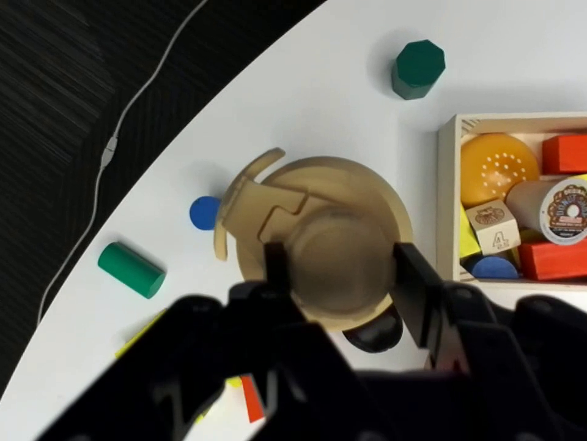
In pixel coordinates with the origin at the top-left and y increasing downward, which has the larger y value: the green octagonal block at (419, 68) or the coffee pod at (570, 211)? Format: JSON -> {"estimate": "the coffee pod"}
If the true camera distance of the lid at (340, 258) were mistakenly recorded as the distance of the green cylinder at (131, 270), would the recorded value for the green cylinder at (131, 270) be too high or too low? Format: JSON -> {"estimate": "too low"}
Does the part of the open wooden tray at (449, 201) lie within pixel columns width / 2 to width? Format: JSON -> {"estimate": "yes"}
If a wiper moved leftward across the whole photo, which would it pass later, the green octagonal block at (419, 68) or the green cylinder at (131, 270)? Format: JSON -> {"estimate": "the green cylinder"}
Which direction, left or right, would you tug the green octagonal block at (419, 68) to get it farther from the middle of the image? Format: JSON -> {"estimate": "right"}
Turning the picture 90 degrees anticlockwise into portrait, which half would hold the coffee pod at (570, 211), the bottom or top? Format: JSON -> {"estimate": "top"}
